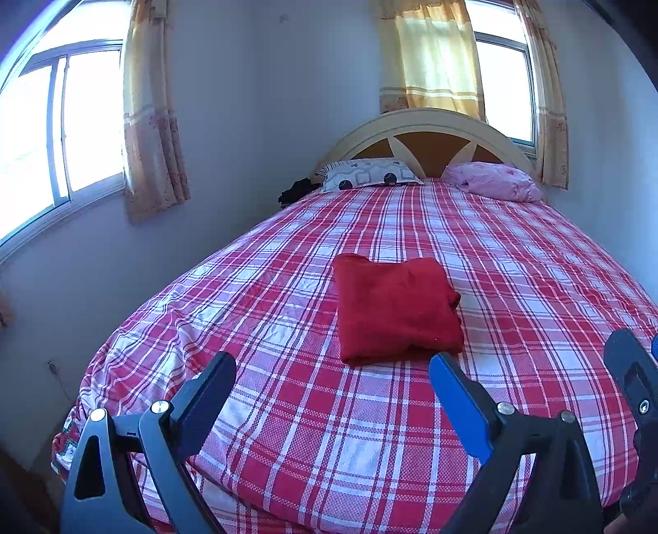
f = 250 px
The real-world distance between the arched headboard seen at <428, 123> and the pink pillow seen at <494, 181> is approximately 68.1 centimetres.
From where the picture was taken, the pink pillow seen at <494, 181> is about 113.0 centimetres away.
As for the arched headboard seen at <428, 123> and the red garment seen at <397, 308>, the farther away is the arched headboard.
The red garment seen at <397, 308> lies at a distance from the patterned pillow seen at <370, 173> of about 126.5 centimetres.
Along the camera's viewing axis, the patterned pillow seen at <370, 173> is 142.2 centimetres out.
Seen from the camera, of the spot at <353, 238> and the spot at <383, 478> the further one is the spot at <353, 238>.
